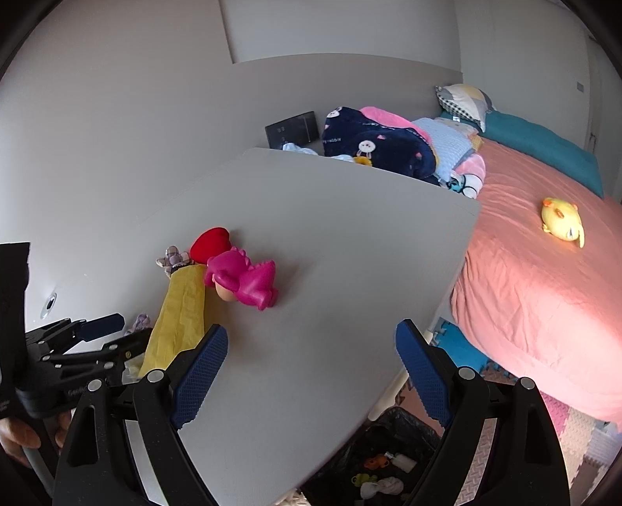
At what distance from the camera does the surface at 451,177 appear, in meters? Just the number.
0.64
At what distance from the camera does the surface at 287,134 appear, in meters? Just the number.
0.58
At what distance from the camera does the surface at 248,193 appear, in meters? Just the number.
0.35
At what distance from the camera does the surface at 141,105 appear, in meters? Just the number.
0.30
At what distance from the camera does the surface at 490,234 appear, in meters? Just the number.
0.57
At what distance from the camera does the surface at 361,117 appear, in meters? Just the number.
0.55
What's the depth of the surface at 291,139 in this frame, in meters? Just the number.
0.59
